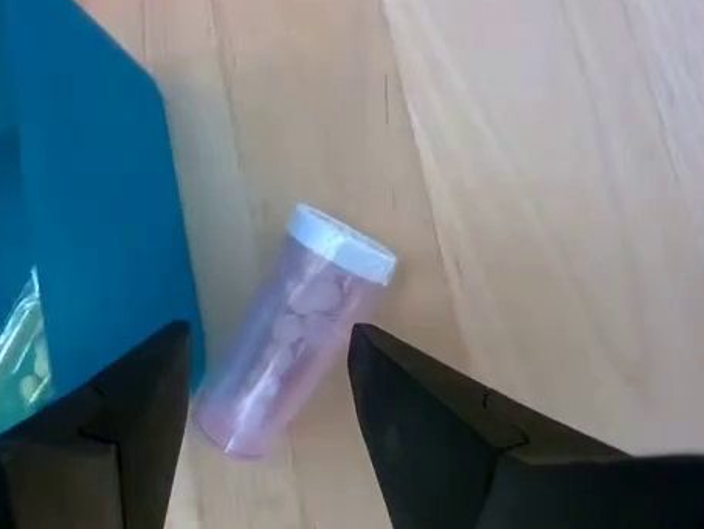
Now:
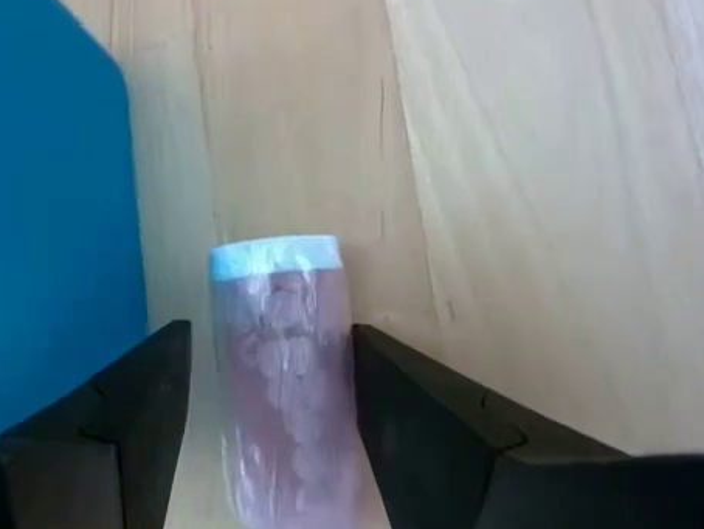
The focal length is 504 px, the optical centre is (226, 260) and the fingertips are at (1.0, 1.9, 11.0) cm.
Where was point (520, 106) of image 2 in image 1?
[512, 94]
